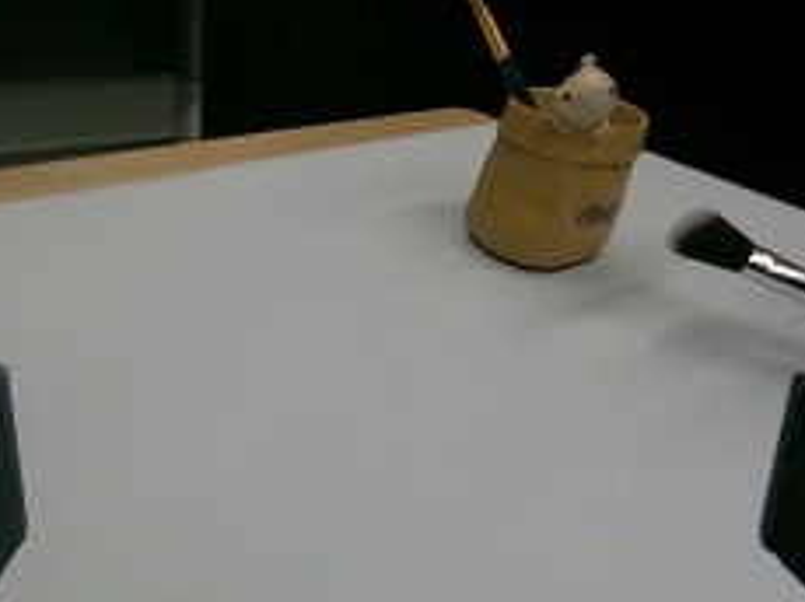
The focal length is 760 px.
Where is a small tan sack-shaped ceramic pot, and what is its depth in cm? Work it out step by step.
Pixel: (554, 173)
Edges: (489, 155), (621, 201)
Apparent span = √((621 - 489)² + (201 - 155)²) = 140 px
Physical span ≈ 7.3 cm
Depth = focal length · physical span / apparent span = 760 · 7.3 / 140 = 39.6 cm
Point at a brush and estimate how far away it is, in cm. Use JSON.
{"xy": [708, 243], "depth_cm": 34.2}
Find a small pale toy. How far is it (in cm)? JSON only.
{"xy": [586, 92], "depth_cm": 34.7}
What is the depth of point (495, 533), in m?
0.24
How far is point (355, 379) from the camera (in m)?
0.31
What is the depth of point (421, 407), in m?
0.29
